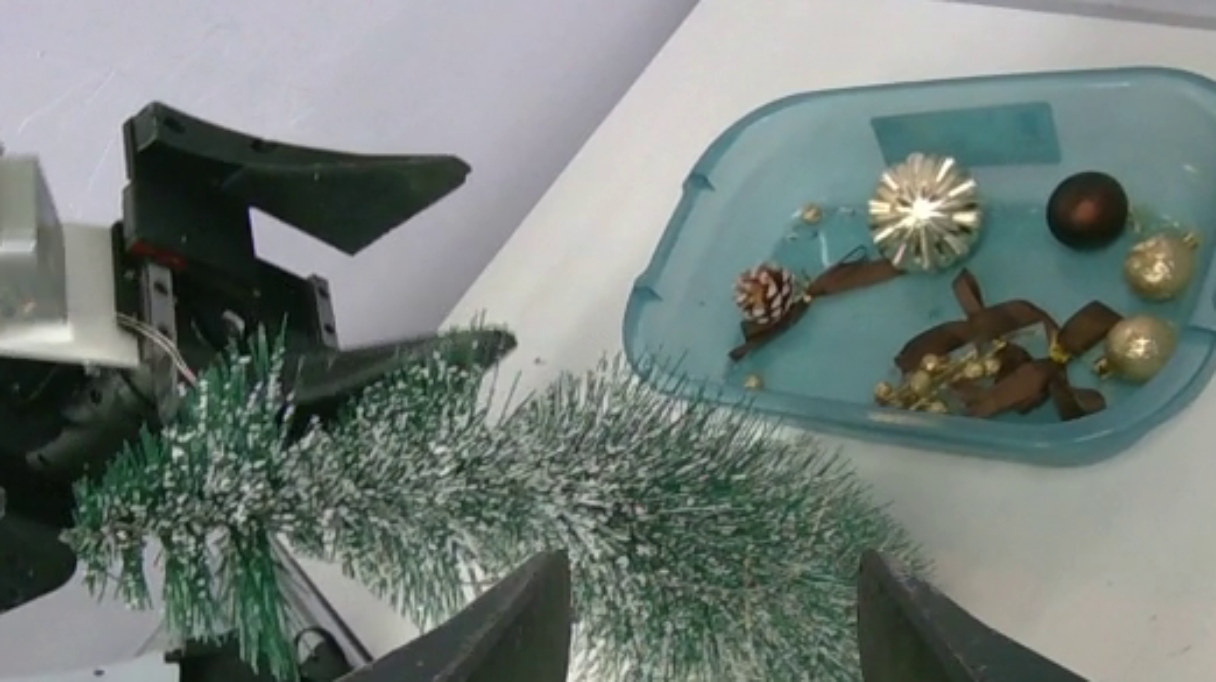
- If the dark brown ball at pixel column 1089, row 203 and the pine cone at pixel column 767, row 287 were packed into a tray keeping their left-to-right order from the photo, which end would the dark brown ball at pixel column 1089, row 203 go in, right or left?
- right
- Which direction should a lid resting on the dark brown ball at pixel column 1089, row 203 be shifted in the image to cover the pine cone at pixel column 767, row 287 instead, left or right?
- left
